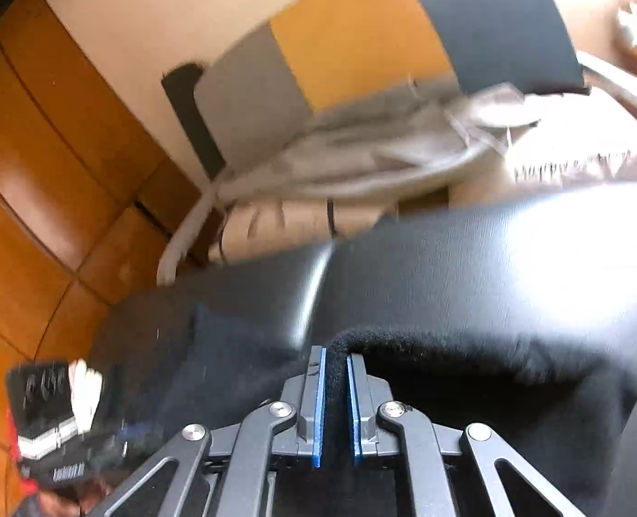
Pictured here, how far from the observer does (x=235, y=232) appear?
0.67 metres

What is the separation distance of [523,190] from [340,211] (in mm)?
335

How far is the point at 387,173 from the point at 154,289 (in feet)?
1.75

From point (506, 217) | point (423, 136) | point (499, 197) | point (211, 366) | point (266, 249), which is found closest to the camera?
point (506, 217)

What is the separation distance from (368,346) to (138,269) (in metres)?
1.19

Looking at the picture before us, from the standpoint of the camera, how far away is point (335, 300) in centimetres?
24.2

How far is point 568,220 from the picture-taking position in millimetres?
160

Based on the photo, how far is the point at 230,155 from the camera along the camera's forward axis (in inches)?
34.58

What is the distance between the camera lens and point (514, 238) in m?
0.18

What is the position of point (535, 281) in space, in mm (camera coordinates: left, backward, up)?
(-148, -151, -13)

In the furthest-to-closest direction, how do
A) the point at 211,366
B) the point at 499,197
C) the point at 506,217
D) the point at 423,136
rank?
1. the point at 423,136
2. the point at 499,197
3. the point at 211,366
4. the point at 506,217

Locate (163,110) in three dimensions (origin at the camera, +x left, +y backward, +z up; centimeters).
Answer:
(72.6, -104.0, 70.4)

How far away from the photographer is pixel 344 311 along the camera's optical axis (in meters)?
0.23

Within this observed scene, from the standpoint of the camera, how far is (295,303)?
0.27 m

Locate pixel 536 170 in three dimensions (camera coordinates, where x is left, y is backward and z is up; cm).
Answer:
(-35.1, -34.4, 15.3)

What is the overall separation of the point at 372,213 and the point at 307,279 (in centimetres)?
26.6

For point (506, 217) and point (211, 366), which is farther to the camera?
point (211, 366)

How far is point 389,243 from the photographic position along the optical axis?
25.4 centimetres

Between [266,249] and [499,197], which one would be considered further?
[266,249]

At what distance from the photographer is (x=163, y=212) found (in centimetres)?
116.4

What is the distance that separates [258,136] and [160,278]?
1.632 ft

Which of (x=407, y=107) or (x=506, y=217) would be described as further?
(x=407, y=107)

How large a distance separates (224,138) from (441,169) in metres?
0.72
